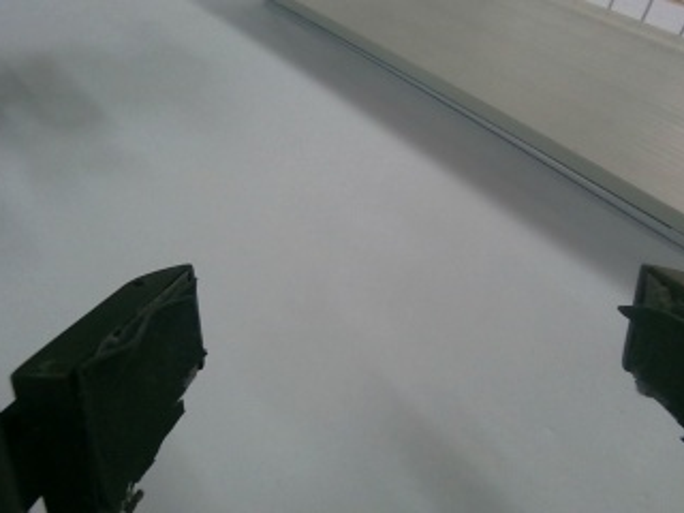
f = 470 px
the spot at pixel column 150, row 174 camera distance: 251 millimetres
the spot at pixel column 255, row 231 camera distance: 222 millimetres
the spot at pixel column 16, row 50 camera distance: 335 millimetres
the spot at pixel column 554, row 302 camera distance: 186 millimetres
the spot at pixel column 646, row 236 camera distance: 204 millimetres
the spot at pixel column 325, row 437 camera distance: 162 millimetres
the spot at pixel column 657, row 477 range from camera: 144 millimetres
